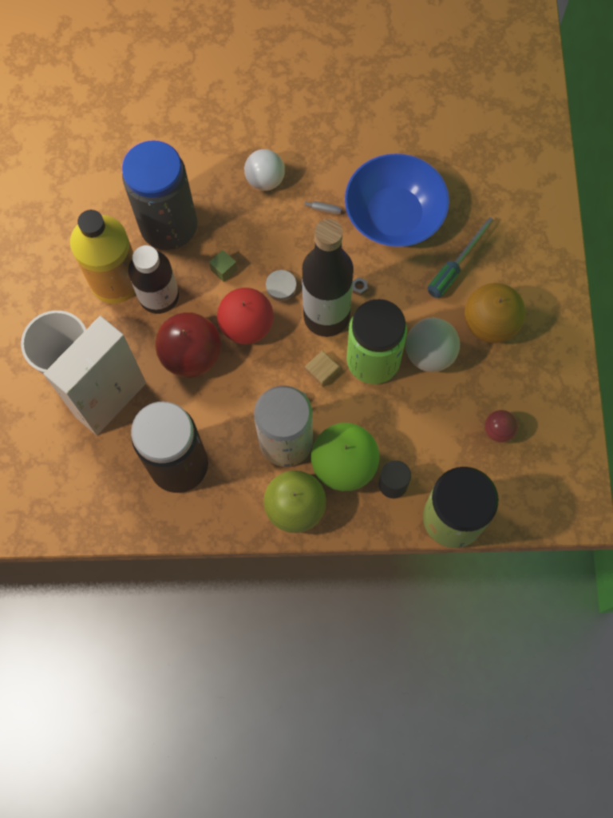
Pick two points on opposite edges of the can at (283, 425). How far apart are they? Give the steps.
Real size ~ 6.4 cm
Edge pixels: (255, 425), (312, 425)
Size in pixels = 312 - 255 = 57 px
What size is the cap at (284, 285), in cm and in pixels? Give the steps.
Real size ~ 3.8 cm
Edge pixels: (266, 285), (295, 285)
Size in pixels = 295 - 266 = 29 px
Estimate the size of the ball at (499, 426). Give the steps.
Real size ~ 3.8 cm
Edge pixels: (489, 437), (512, 414)
Size in pixels = sqrt((512 - 489)**2 + (437 - 414)**2) = 33 px
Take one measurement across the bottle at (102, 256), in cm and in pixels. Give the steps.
Real size ~ 6.6 cm
Edge pixels: (80, 268), (130, 243)
Size in pixels = sqrt((130 - 80)**2 + (268 - 243)**2) = 56 px
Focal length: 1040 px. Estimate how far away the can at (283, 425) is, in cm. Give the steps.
Depth = focal length * real size / size in pixels = 1040 * 6.4 / 57 = 116.8 cm
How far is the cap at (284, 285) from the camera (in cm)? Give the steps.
Depth = focal length * real size / size in pixels = 1040 * 3.8 / 29 = 136.3 cm
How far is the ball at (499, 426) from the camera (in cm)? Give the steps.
Depth = focal length * real size / size in pixels = 1040 * 3.8 / 33 = 119.8 cm
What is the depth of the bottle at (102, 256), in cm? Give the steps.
Depth = focal length * real size / size in pixels = 1040 * 6.6 / 56 = 122.6 cm
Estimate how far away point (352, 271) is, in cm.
120.1
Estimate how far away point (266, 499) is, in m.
1.21
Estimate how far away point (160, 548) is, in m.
1.25
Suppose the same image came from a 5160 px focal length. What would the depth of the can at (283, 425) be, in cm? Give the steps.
Depth = focal length * real size / size in pixels = 5160 * 6.4 / 57 = 579.4 cm
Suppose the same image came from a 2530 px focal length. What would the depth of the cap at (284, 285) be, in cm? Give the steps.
Depth = focal length * real size / size in pixels = 2530 * 3.8 / 29 = 331.5 cm
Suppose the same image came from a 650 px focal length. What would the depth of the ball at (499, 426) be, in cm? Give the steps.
Depth = focal length * real size / size in pixels = 650 * 3.8 / 33 = 74.8 cm
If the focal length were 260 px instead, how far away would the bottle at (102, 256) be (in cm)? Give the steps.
Depth = focal length * real size / size in pixels = 260 * 6.6 / 56 = 30.6 cm
